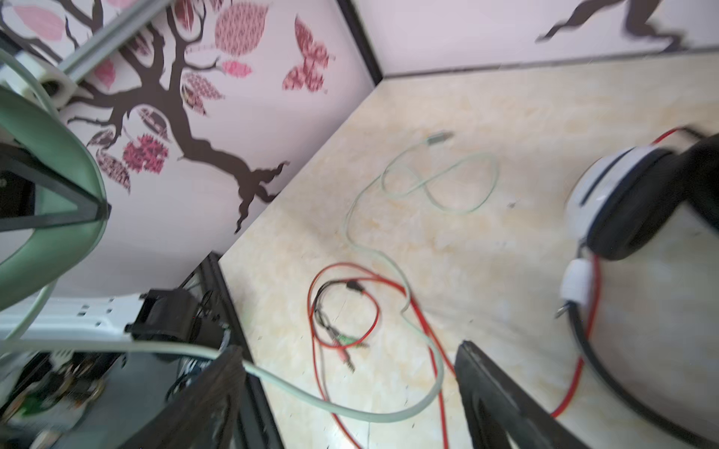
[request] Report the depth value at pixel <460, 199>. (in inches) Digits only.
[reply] 15.4
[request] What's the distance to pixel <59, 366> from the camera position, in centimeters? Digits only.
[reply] 59.5
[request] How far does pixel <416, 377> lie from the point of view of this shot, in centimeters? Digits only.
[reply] 28.4
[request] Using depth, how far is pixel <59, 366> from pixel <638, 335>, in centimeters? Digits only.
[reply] 103.4
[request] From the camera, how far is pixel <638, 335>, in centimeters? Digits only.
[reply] 21.6
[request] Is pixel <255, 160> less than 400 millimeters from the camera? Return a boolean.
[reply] false
